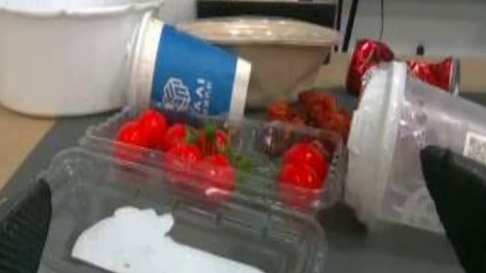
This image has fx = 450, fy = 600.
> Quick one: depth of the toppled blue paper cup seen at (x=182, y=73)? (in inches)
17.1 in, roughly.
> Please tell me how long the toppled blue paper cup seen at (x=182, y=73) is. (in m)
Around 0.117 m, longest side.
